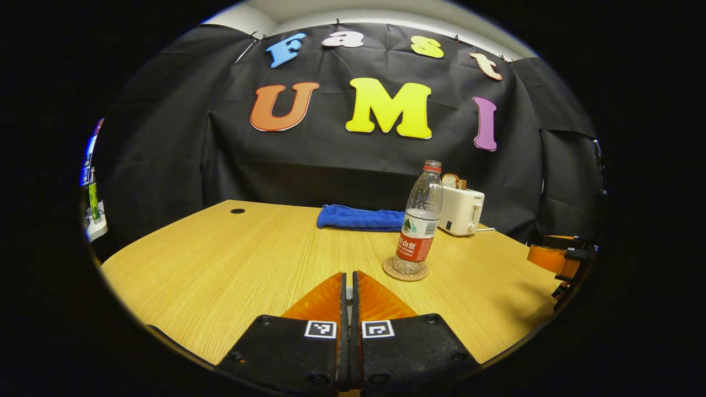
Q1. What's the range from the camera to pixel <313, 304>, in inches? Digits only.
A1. 3.6

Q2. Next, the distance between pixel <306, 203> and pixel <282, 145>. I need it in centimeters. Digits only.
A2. 26.7

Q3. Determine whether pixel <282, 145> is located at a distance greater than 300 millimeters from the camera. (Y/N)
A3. Y

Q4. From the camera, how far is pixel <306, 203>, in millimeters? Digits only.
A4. 642

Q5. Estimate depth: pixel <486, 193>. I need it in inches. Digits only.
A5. 24.3

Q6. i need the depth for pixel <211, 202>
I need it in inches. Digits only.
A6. 25.5

